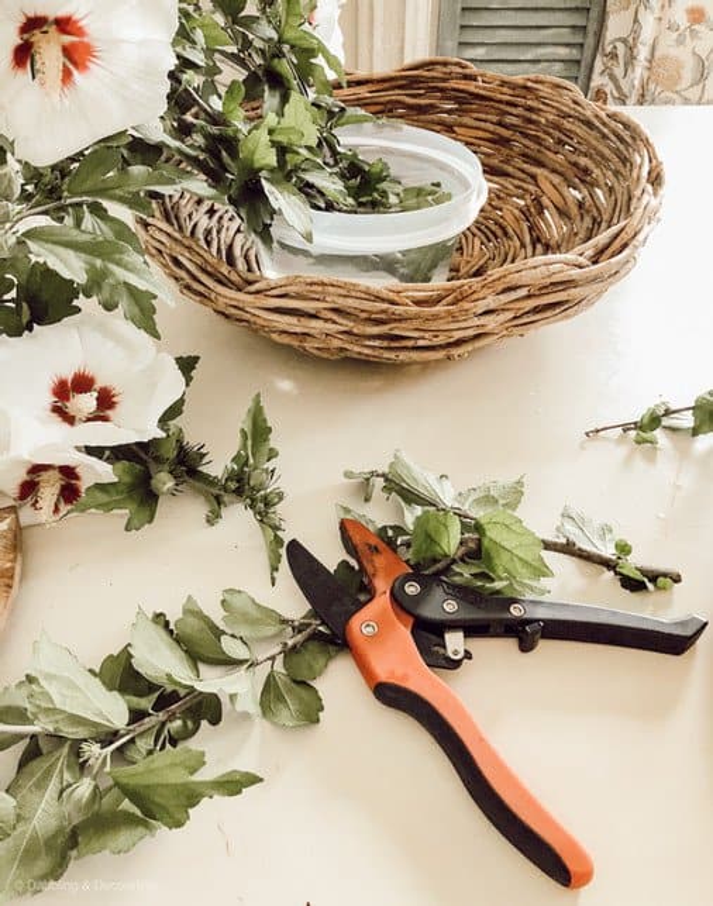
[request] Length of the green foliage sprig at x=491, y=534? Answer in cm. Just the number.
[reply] 17.3
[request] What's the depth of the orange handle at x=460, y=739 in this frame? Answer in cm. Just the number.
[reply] 61.2
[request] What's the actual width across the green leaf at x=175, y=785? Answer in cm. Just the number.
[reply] 3.2
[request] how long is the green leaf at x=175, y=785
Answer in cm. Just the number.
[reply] 6.0
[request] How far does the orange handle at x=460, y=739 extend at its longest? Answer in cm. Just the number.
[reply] 16.0
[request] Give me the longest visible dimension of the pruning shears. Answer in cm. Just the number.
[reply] 21.4
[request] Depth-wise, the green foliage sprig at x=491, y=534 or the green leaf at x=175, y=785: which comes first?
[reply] green leaf
